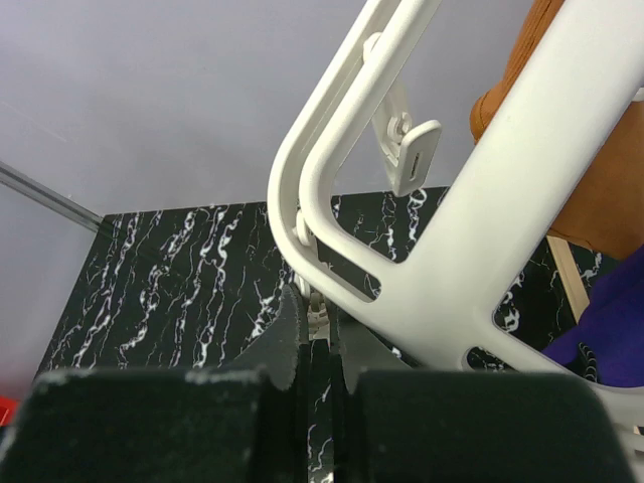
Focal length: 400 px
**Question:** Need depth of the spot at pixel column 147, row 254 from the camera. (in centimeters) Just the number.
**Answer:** 79.3

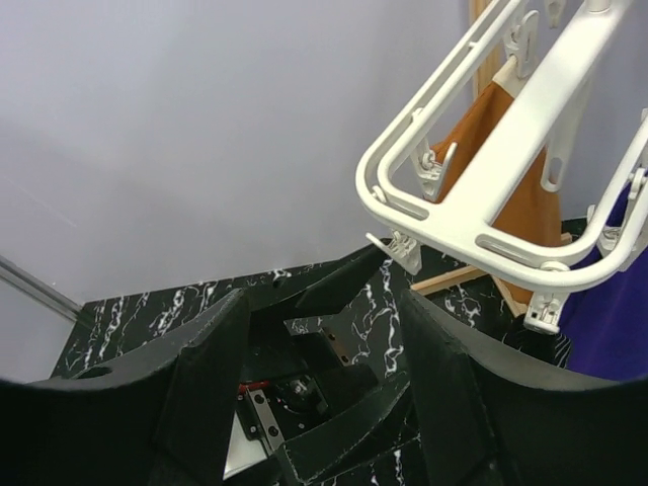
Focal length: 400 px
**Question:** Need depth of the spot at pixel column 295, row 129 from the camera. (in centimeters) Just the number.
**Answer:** 55.3

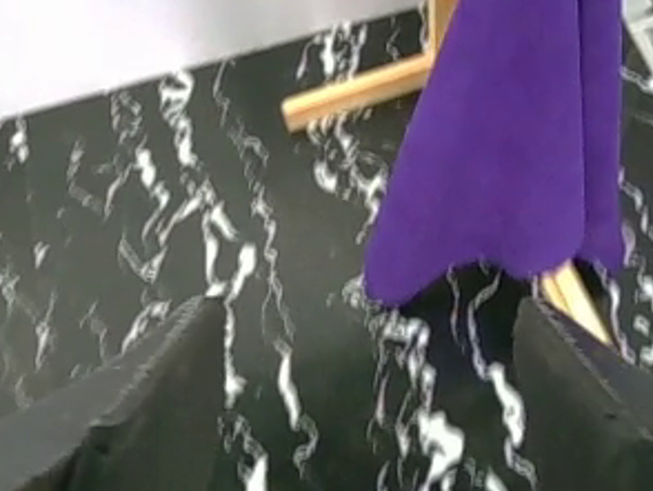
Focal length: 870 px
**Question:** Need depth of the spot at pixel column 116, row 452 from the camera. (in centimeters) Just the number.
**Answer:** 8.8

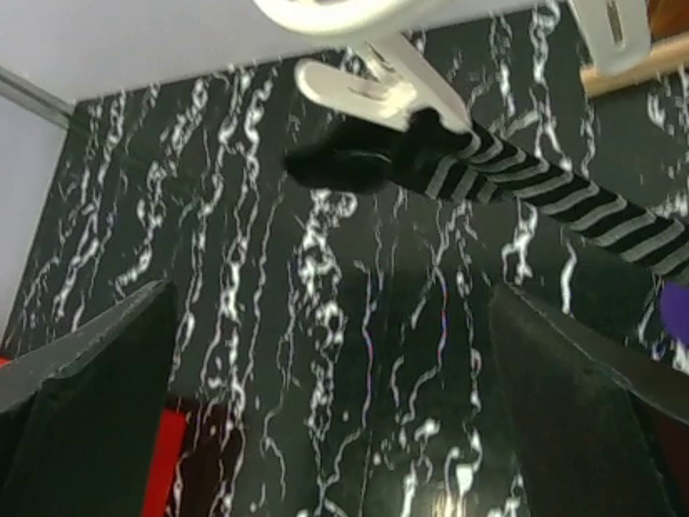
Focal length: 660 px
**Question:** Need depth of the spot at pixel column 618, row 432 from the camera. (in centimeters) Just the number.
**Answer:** 8.4

